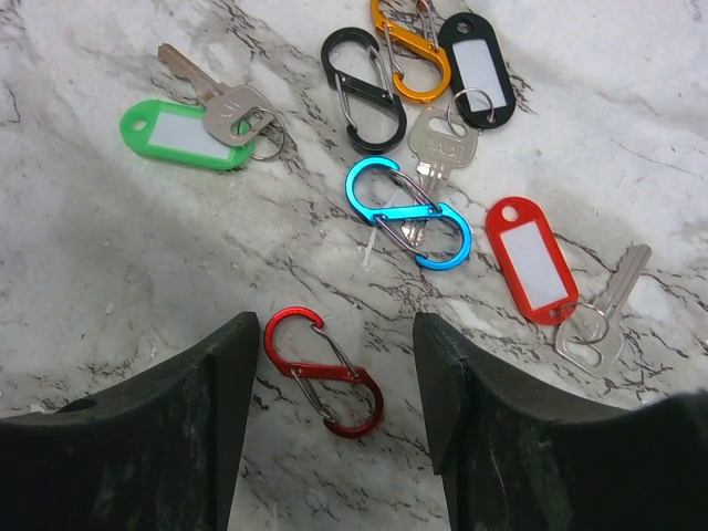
What is the vector from the point where the gripper's fingertips close together to the blue carabiner? Camera axes: x right, y down, z forward. Unit: cm.
[1.5, -3.6, 0.6]
